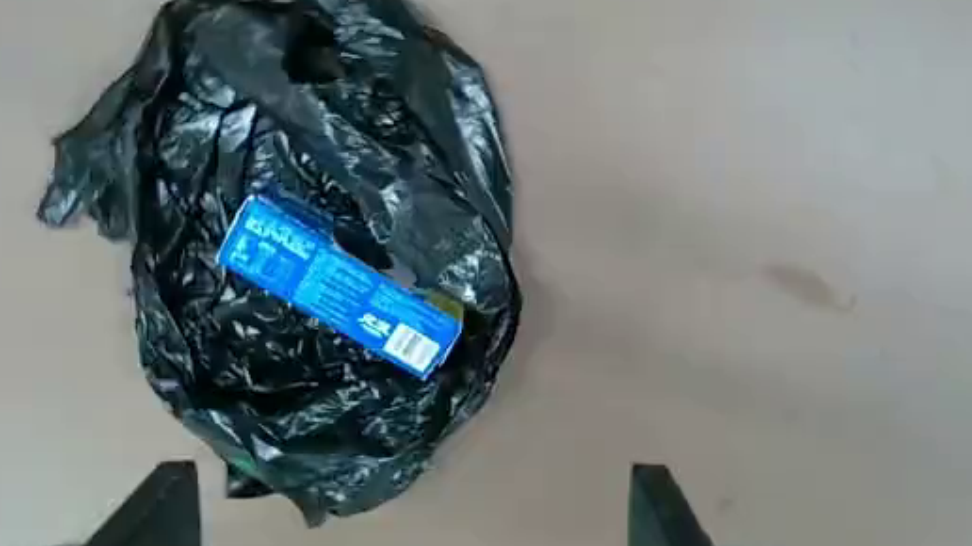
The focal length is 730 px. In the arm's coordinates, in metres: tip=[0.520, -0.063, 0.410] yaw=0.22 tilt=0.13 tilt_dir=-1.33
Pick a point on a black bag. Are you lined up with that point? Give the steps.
Black bag: pixel (306, 87)
Going straight down, the gripper lands at: (451, 190)
Offset right in the picture ≈ -0.087 m
Offset up in the picture ≈ 0.066 m
Picture right, in the arm's axes = (cos(yaw), sin(yaw)) = (cos(0.22), sin(0.22)) = (0.976, 0.218)
Picture up, in the arm's axes = (-sin(yaw), cos(yaw)) = (-0.218, 0.976)
Move = offset right × picture right + offset up × picture up = -0.087 × (0.976, 0.218) + 0.066 × (-0.218, 0.976) = (-0.099, 0.045) m
Goal = tip + move = (0.520, -0.063) + (-0.099, 0.045) = (0.421, -0.018) m
Length of the move = √((-0.099)² + 0.045²) = 0.109 m
Lined up (within 0.02 m)? 0.109 ≥ 0.02, so no
